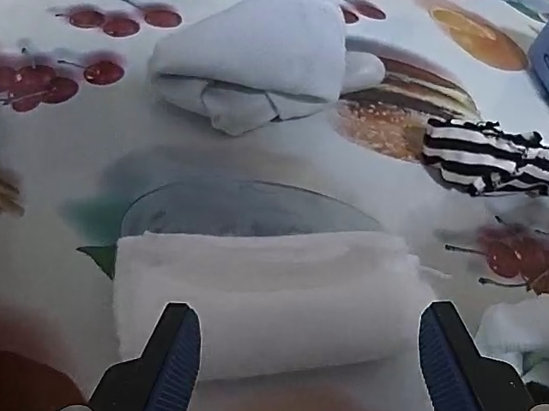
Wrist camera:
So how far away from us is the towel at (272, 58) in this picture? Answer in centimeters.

21.1cm

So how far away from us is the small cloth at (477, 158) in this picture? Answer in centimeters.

22.1cm

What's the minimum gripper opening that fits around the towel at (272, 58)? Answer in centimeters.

5.5cm

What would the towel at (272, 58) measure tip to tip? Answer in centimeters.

7.9cm

